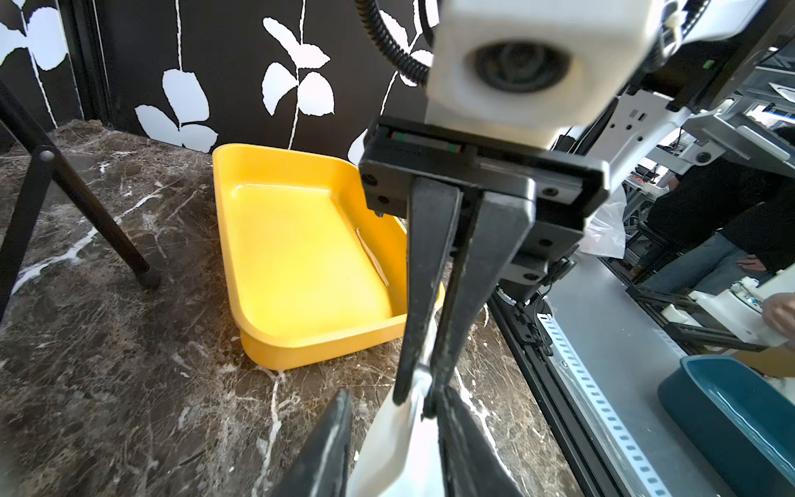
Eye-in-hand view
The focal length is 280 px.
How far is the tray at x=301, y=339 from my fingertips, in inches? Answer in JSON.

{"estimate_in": 6.7}

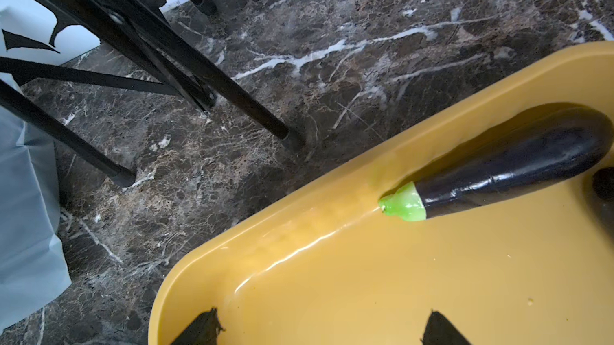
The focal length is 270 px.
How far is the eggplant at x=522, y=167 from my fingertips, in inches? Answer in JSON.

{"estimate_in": 6.7}

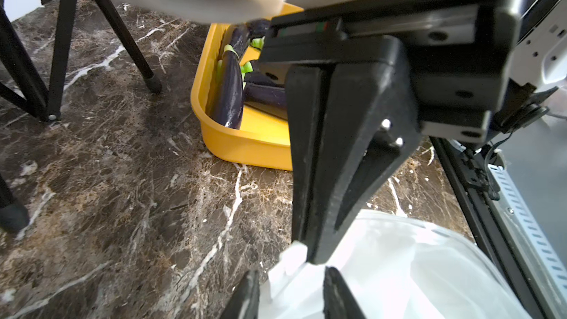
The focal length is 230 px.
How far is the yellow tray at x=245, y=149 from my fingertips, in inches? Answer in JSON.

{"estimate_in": 6.9}

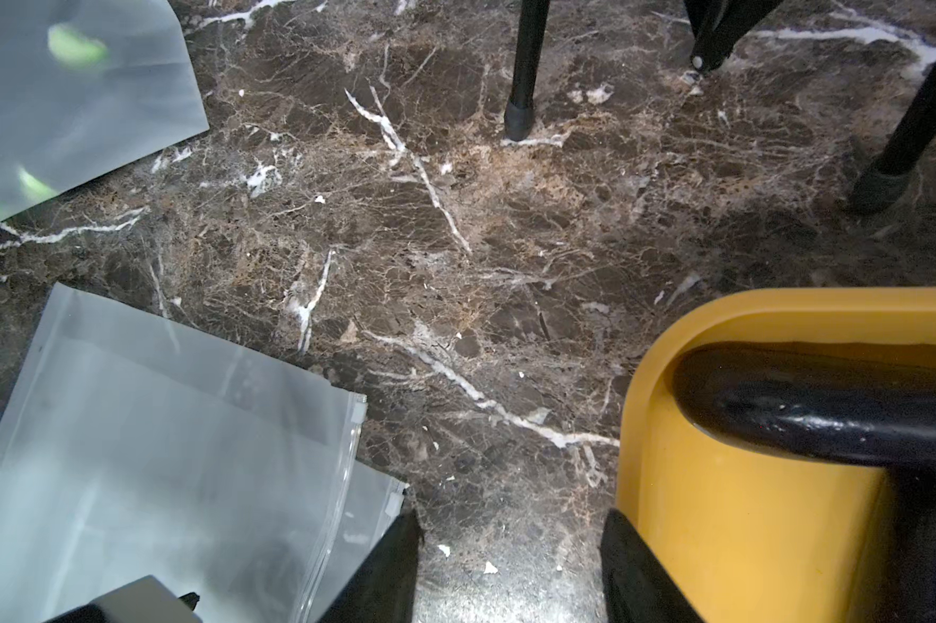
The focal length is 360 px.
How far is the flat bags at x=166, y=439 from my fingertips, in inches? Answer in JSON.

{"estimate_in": 11.7}

